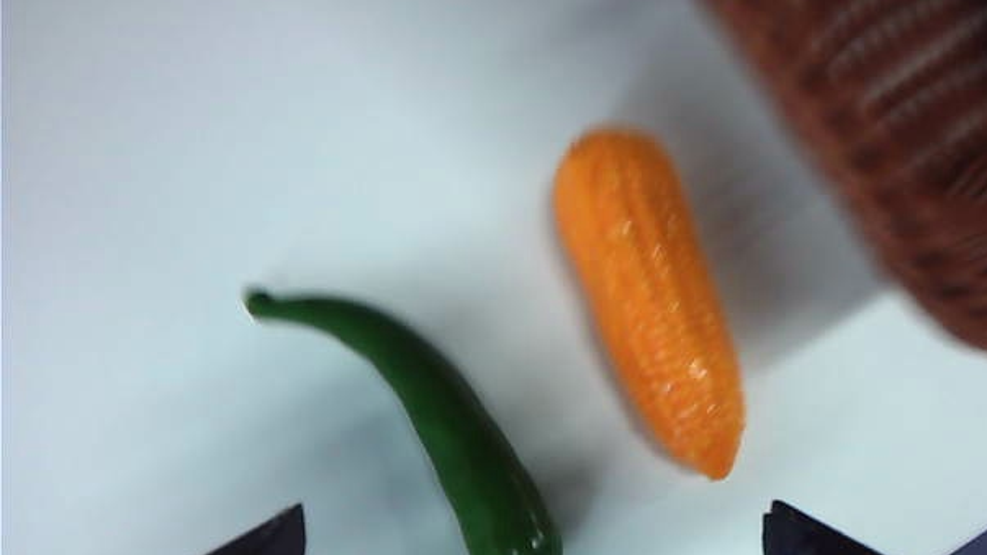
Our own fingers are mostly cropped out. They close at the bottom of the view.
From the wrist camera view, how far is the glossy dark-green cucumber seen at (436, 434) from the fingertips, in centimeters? 13.7
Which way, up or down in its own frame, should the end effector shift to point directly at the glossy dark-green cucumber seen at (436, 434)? down
